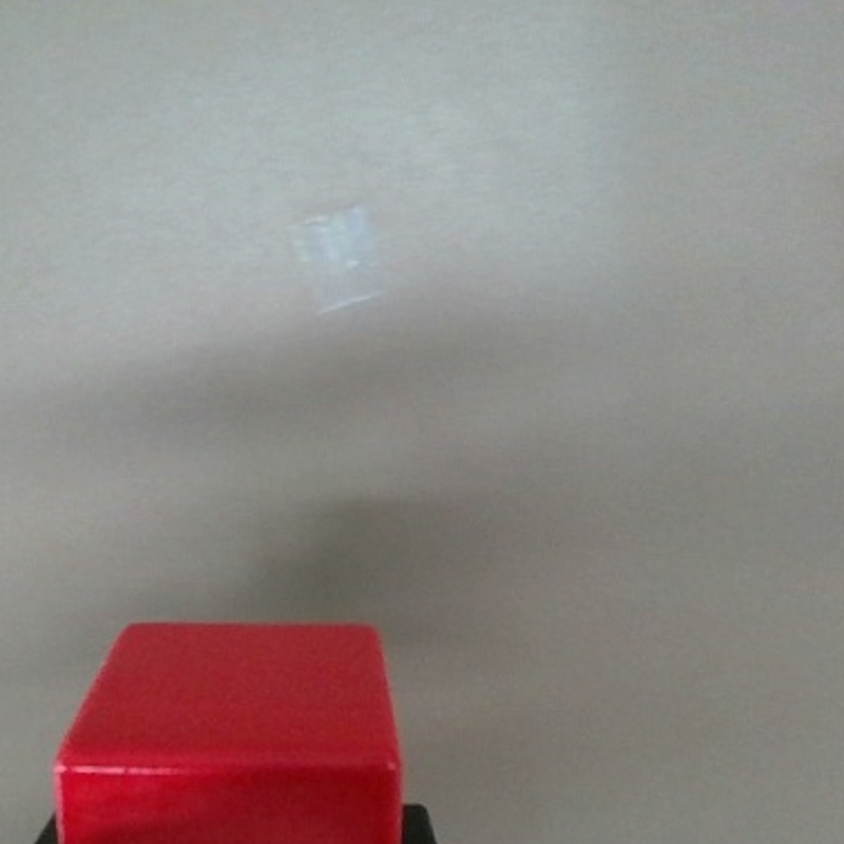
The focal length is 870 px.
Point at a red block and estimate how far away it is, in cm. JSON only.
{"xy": [226, 766], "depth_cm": 12.6}
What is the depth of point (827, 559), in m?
0.309
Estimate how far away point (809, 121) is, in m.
0.269
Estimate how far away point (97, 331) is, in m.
0.294
